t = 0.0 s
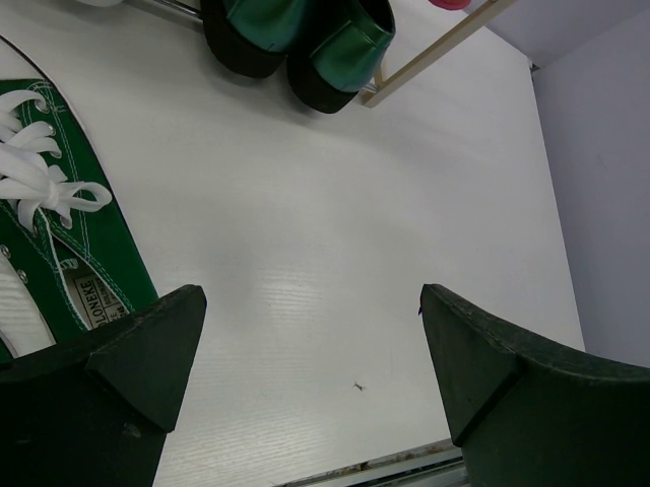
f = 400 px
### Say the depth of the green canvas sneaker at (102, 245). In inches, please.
The green canvas sneaker at (102, 245) has a depth from the camera of 10.0in.

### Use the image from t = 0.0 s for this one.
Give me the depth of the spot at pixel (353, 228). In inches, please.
The spot at pixel (353, 228) sits 17.6in from the camera.

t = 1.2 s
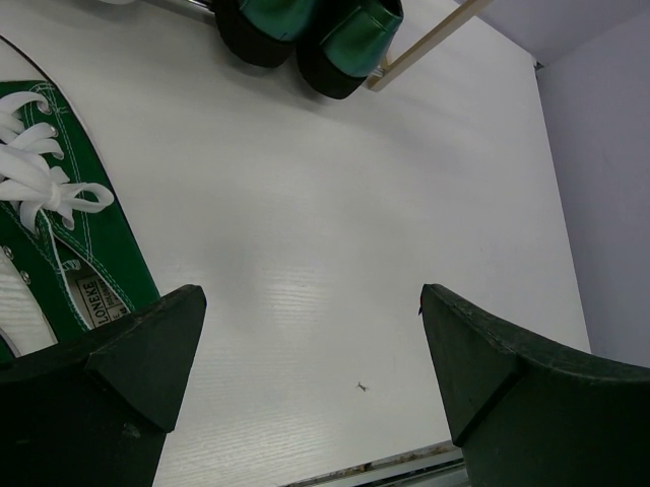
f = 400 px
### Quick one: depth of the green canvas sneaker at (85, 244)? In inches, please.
Measured from the camera, the green canvas sneaker at (85, 244) is 9.5in away.

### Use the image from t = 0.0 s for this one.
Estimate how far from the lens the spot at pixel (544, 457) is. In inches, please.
The spot at pixel (544, 457) is at a depth of 2.7in.

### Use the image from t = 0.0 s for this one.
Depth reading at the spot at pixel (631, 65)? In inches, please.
The spot at pixel (631, 65) is at a depth of 29.4in.

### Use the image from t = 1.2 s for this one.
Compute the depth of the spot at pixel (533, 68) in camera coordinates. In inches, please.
Along the camera's viewing axis, the spot at pixel (533, 68) is 33.0in out.

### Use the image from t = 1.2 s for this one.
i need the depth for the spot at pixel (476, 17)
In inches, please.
The spot at pixel (476, 17) has a depth from the camera of 29.2in.

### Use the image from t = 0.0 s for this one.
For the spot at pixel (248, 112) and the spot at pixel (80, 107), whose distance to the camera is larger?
As for the spot at pixel (248, 112) and the spot at pixel (80, 107), the farther away is the spot at pixel (248, 112).

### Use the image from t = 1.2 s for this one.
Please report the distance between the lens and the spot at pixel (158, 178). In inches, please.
The spot at pixel (158, 178) lies at roughly 13.0in from the camera.

